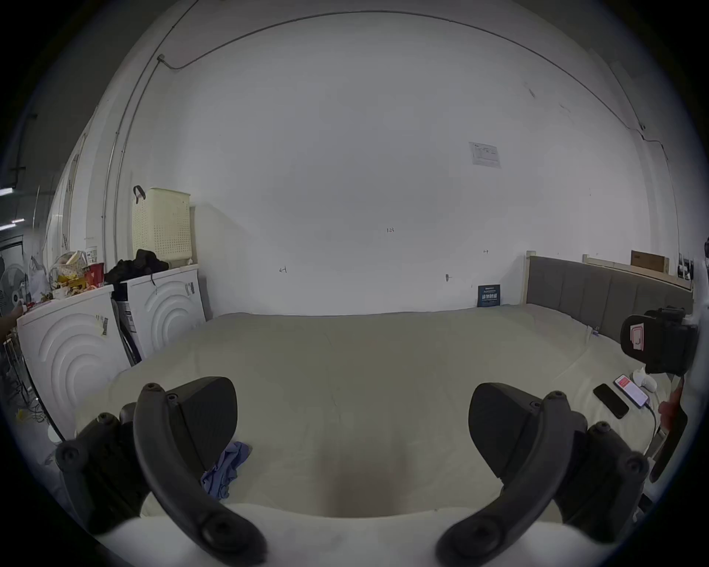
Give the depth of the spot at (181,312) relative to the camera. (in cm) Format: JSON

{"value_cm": 93.8}

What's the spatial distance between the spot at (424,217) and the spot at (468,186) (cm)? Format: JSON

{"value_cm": 36.3}

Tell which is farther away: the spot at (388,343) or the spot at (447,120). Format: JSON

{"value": "spot at (447,120)"}

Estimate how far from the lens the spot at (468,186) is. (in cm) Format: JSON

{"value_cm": 105.5}

